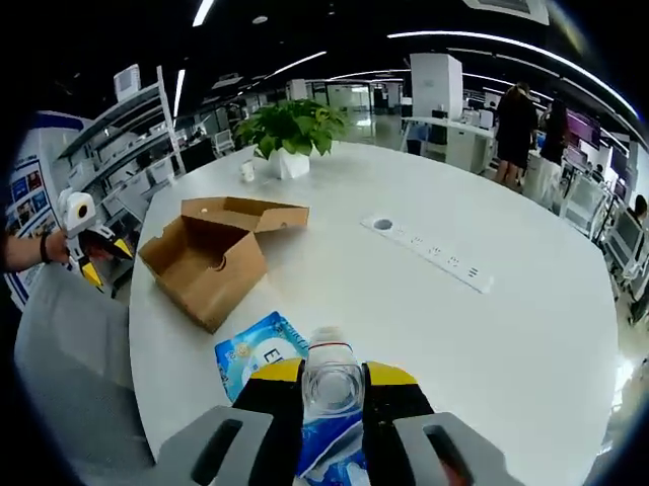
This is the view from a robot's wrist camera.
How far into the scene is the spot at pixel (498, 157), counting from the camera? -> approx. 171.3cm
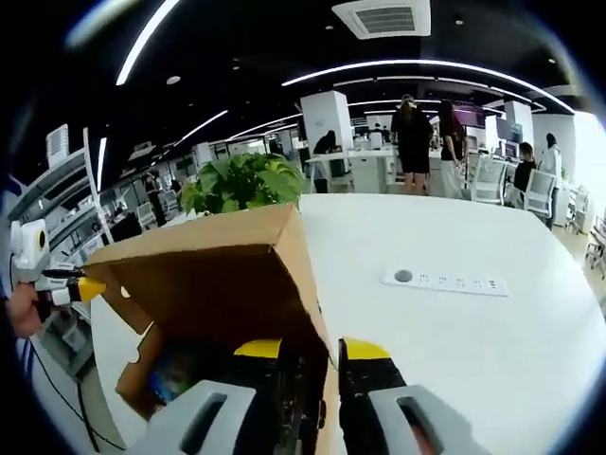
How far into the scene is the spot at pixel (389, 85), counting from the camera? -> approx. 406.0cm
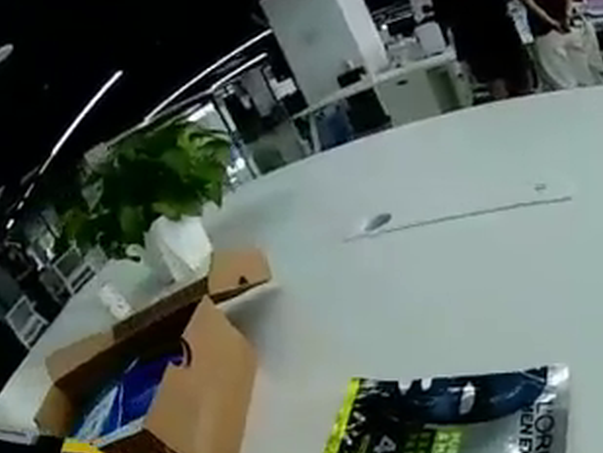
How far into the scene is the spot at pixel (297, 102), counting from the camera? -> approx. 589.2cm
